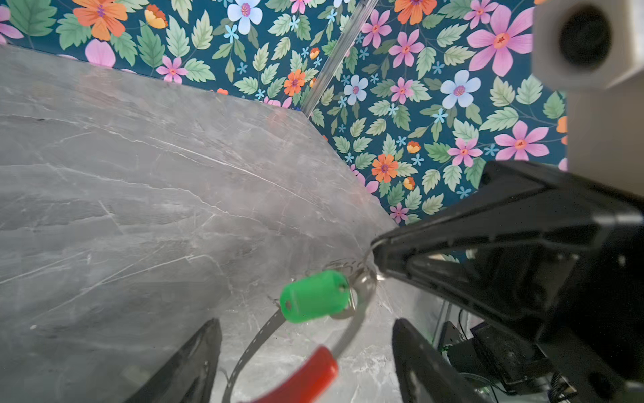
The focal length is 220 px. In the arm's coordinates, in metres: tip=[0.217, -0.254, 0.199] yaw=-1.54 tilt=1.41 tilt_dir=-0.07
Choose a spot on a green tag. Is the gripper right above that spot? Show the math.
Green tag: pixel (316, 297)
Going straight down, the gripper lands: below the picture
Offset right in the picture ~ 0.009 m
Offset up in the picture ~ 0.021 m
Picture right, in the arm's axes = (cos(yaw), sin(yaw)) = (cos(-1.54), sin(-1.54)) = (0.031, -1.000)
Picture up, in the arm's axes = (-sin(yaw), cos(yaw)) = (1.000, 0.031)
Move = offset right * picture right + offset up * picture up = 0.009 * (0.031, -1.000) + 0.021 * (1.000, 0.031) = (0.021, -0.008) m
Goal = tip + move = (0.217, -0.254) + (0.021, -0.008) = (0.238, -0.262) m
Distance to move = sqrt(0.021**2 + (-0.008)**2) = 0.022 m
Lined up (within 0.02 m)? 0.022 >= 0.02, so no
